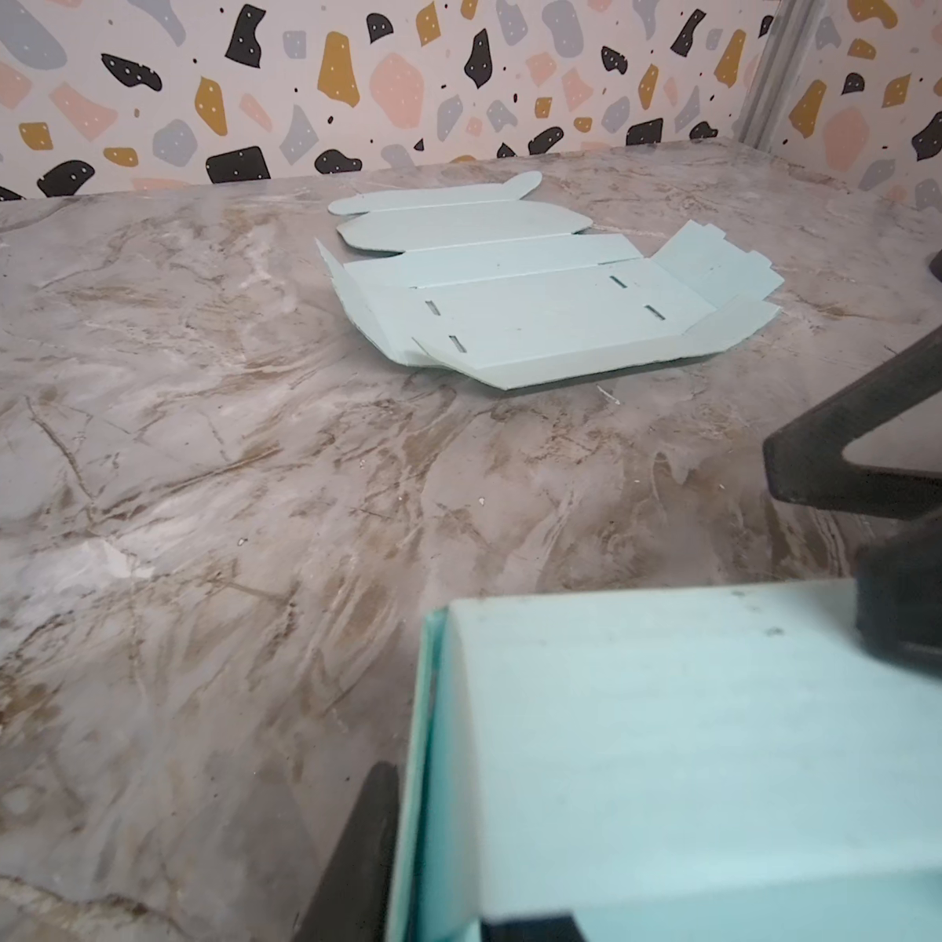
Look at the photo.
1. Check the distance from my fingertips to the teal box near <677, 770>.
0.048 meters
